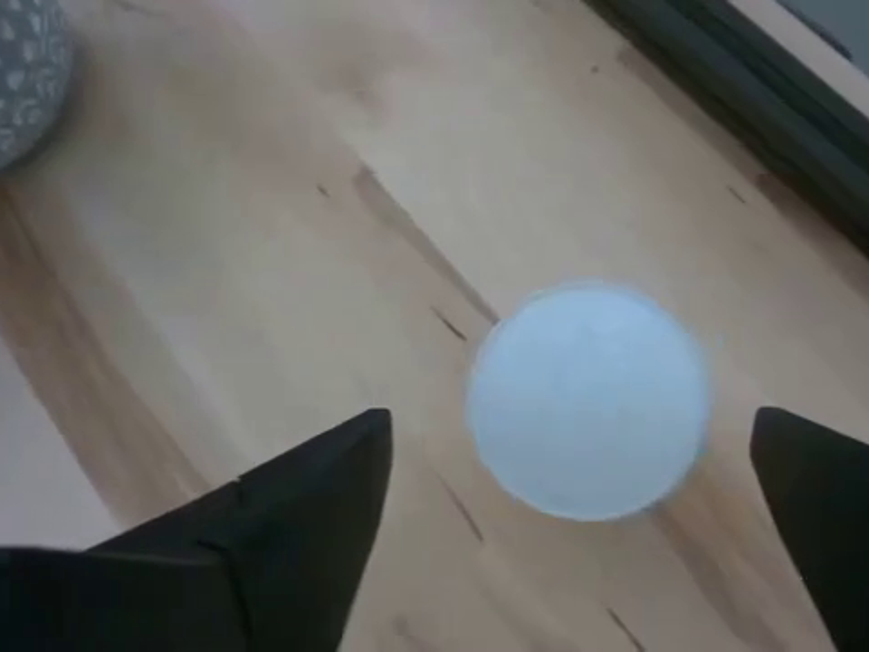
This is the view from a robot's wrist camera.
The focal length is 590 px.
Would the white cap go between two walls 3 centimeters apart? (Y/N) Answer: N
